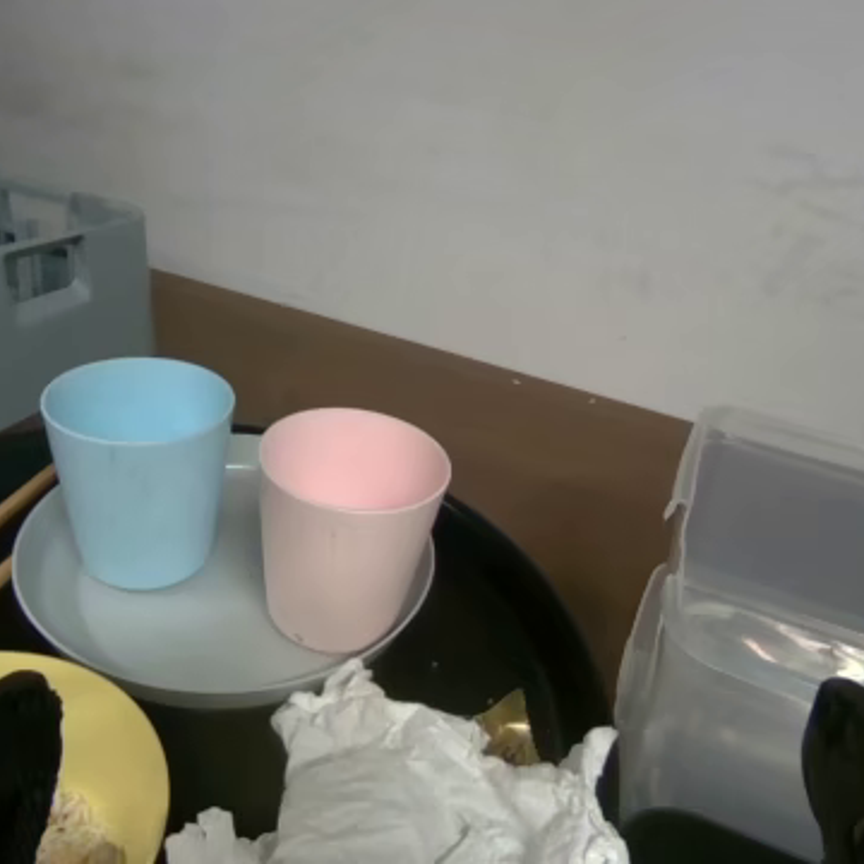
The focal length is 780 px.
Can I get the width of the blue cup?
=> 2.5 inches
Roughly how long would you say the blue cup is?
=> 4.1 inches
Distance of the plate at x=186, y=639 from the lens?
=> 13.0 inches
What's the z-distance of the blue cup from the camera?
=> 13.9 inches
